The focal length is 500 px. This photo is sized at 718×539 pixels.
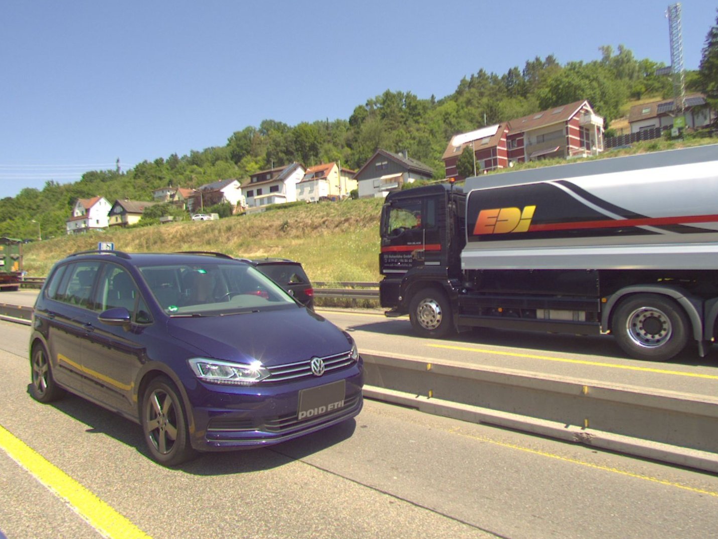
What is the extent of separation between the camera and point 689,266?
699cm

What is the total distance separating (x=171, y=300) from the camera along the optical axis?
5214 mm

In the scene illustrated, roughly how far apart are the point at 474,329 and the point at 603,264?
253 centimetres

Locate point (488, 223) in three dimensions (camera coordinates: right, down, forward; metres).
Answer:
(2.47, -0.84, 9.46)

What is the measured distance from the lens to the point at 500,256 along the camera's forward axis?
891 centimetres

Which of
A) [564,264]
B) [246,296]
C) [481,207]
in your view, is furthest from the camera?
[481,207]

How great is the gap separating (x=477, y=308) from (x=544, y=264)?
153 cm

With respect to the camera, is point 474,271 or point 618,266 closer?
point 618,266

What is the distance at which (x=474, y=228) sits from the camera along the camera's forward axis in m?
9.35

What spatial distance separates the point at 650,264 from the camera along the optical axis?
729cm

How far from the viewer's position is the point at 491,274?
31.9ft

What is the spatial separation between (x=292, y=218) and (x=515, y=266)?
62129 mm

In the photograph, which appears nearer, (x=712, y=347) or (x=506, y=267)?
(x=712, y=347)

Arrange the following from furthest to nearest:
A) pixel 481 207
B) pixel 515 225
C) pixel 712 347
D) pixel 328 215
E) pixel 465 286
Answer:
pixel 328 215 > pixel 465 286 > pixel 481 207 > pixel 515 225 > pixel 712 347

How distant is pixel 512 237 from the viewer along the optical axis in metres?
8.72

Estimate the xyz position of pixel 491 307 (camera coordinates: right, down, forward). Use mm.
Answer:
(2476, 687, 9363)

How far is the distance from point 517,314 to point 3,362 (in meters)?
8.54

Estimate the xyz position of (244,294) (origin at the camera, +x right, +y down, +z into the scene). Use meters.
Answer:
(-1.29, 0.27, 5.65)

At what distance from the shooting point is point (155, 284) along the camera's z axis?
6.12 meters

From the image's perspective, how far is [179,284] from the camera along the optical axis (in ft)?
21.3

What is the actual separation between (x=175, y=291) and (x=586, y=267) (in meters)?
6.15

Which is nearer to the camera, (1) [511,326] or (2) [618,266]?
(2) [618,266]

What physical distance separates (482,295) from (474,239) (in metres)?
1.05
